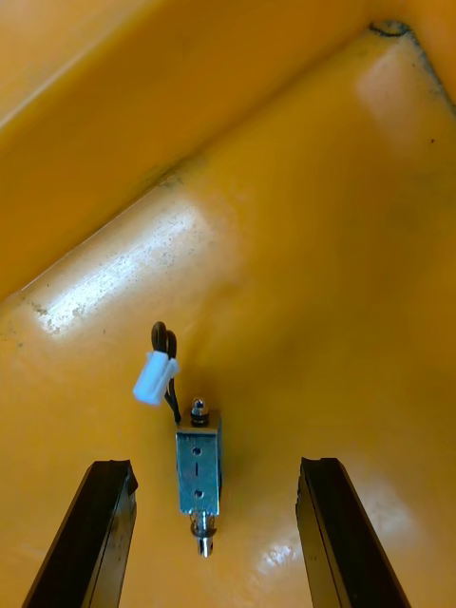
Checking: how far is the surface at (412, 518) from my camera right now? Approx. 0.131m
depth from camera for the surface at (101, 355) Approx. 0.130m
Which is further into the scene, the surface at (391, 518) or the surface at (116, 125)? The surface at (391, 518)
